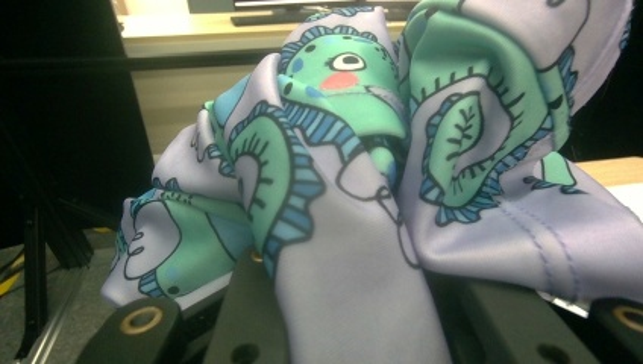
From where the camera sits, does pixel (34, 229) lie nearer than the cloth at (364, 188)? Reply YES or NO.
NO.
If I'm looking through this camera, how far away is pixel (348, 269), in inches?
2.5 in.
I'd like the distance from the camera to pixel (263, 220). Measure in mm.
67 mm.
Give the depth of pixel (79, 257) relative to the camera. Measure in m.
1.092 m.
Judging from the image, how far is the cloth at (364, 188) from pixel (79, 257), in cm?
133.5 cm.
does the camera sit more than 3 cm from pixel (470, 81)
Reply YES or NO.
YES.
